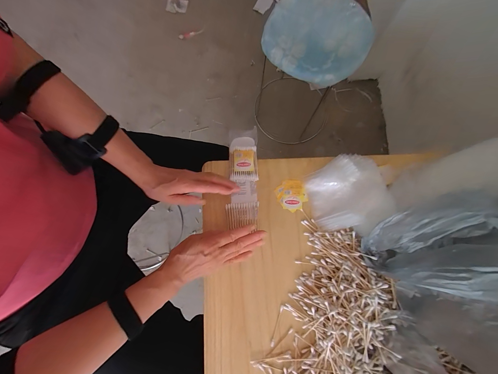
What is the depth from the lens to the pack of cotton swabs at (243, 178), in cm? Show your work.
Edges: (241, 131), (240, 227)
Physical span across the view ≈ 19.7 cm
Span in the image = sqrt((241 - 240)^2 + (227 - 131)^2) = 96 px
Focal length ≈ 220 px
Distance from the camera = focal length * physical span / span in the image = 220 * 19.7 / 96 = 45.1 cm
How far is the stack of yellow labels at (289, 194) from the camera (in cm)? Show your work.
Edges: (284, 180), (295, 211)
Physical span across the view ≈ 6.9 cm
Span in the image = sqrt((295 - 284)^2 + (211 - 180)^2) = 33 px
Distance from the camera = focal length * physical span / span in the image = 220 * 6.9 / 33 = 46.0 cm
